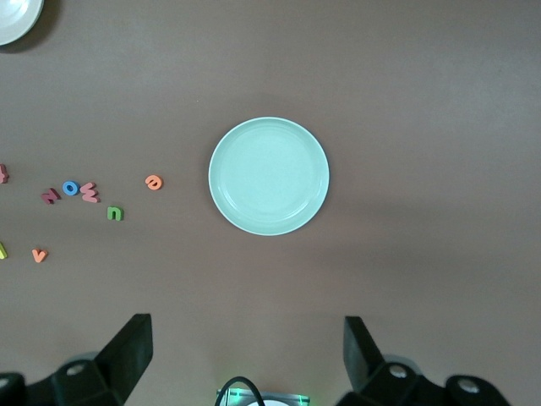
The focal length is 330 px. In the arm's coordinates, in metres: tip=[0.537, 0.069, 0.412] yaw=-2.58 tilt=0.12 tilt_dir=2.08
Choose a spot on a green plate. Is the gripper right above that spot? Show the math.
Green plate: pixel (269, 176)
Spot straight below the gripper: (265, 182)
Gap right in the picture: about 0.007 m
Gap up in the picture: about 0.011 m
Picture right, in the arm's axes = (cos(yaw), sin(yaw)) = (cos(-2.58), sin(-2.58)) = (-0.846, -0.533)
Picture up, in the arm's axes = (-sin(yaw), cos(yaw)) = (0.533, -0.846)
Move = gap right * picture right + gap up * picture up = 0.007 * (-0.846, -0.533) + 0.011 * (0.533, -0.846) = (0.000, -0.013) m
Goal = tip + move = (0.537, 0.069) + (0.000, -0.013) = (0.537, 0.056) m
Distance to move = sqrt(0.000^2 + (-0.013)^2) = 0.013 m
Lined up (within 0.02 m)? 0.013 < 0.02, so yes
